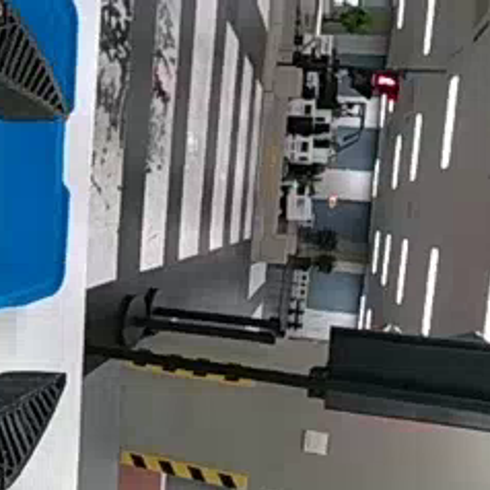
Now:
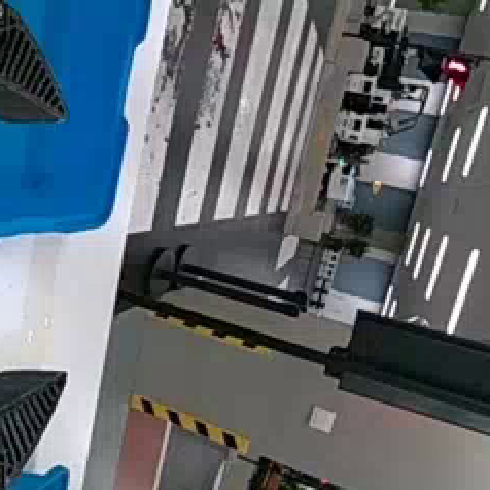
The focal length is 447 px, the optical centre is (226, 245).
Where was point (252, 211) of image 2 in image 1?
[215, 244]
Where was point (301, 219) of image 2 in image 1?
[265, 244]
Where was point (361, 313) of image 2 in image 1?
[335, 330]
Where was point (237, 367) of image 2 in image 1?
[223, 404]
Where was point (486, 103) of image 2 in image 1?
[419, 111]
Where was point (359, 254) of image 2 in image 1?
[327, 269]
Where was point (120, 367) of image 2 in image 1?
[103, 424]
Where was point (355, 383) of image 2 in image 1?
[340, 401]
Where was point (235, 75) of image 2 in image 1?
[179, 116]
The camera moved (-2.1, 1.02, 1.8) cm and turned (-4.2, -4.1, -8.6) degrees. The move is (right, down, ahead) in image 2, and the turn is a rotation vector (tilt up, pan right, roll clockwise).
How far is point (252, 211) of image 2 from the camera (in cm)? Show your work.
Same point in image 1: (215, 244)
Lens distortion: small
Corrected for the turn = (215, 244) rotated by (4.2, 4.1, 8.6) degrees = (250, 212)
Disparity in x = 250 - 252 = -2 px, too small to triangulate
Depth ≈ 467.9 cm
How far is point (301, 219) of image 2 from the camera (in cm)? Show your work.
Same point in image 1: (265, 244)
Lens distortion: small
Corrected for the turn = (265, 244) rotated by (4.2, 4.1, 8.6) degrees = (300, 219)
Disparity in x = 300 - 301 = -1 px, too small to triangulate
Depth ≈ 732.5 cm
